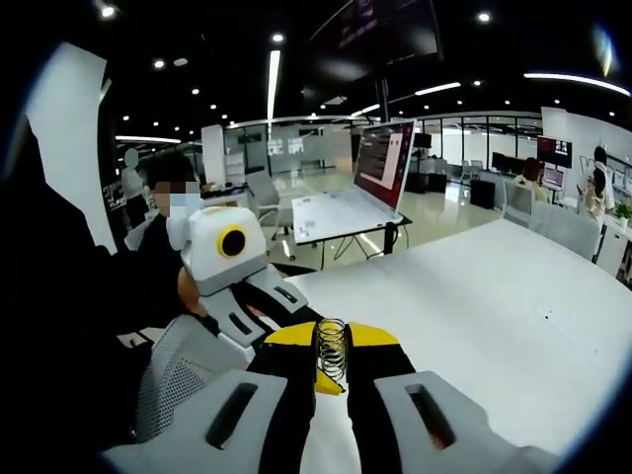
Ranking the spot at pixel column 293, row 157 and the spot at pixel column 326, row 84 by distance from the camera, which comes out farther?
spot at pixel column 293, row 157
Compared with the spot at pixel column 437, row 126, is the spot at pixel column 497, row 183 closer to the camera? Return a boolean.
true
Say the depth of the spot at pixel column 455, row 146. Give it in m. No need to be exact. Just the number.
4.8
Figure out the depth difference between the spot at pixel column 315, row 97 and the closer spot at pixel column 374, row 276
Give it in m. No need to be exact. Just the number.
4.1
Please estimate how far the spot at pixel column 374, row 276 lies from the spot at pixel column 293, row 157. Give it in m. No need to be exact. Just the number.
5.6
